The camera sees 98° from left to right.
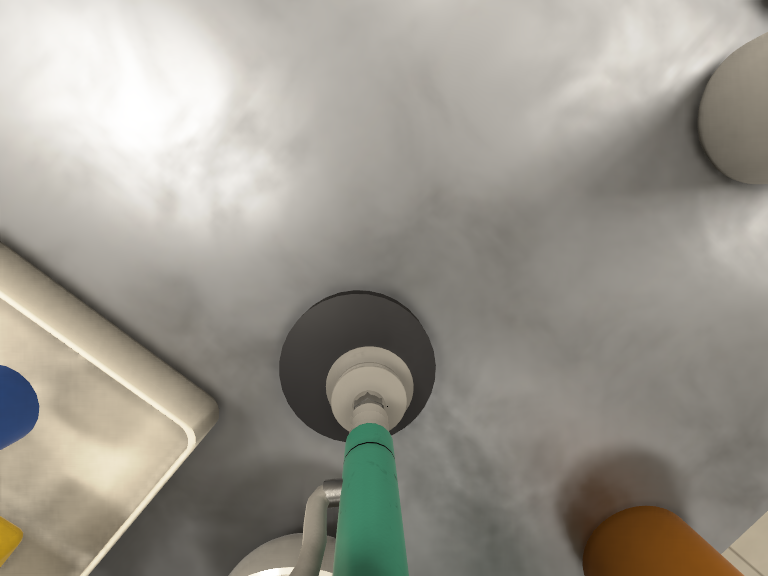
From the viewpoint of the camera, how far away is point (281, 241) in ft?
0.562

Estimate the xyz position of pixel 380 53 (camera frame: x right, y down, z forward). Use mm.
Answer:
(-2, -113, 160)

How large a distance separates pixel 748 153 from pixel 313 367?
0.225m

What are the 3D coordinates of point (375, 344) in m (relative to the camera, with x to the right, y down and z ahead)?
(-0.004, 0.028, 0.164)

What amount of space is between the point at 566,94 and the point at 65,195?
0.254 m

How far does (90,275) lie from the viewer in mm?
171

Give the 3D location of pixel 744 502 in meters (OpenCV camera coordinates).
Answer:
(0.219, 0.130, 0.201)

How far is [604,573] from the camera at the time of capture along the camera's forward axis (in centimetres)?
18.6

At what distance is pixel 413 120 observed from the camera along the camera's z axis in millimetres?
165

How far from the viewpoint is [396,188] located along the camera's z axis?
0.169 metres

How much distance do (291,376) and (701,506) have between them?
0.841 feet

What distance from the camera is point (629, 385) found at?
0.618ft

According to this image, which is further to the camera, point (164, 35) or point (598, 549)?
point (598, 549)

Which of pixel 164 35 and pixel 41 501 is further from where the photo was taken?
pixel 41 501

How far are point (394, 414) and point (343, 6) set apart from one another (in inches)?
7.61

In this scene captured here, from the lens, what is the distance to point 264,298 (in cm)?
17.5

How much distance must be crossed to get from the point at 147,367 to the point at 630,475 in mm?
274

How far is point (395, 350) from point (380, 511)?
0.275 feet

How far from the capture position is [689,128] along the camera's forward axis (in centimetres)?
17.0

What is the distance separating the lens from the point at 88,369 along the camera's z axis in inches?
6.87
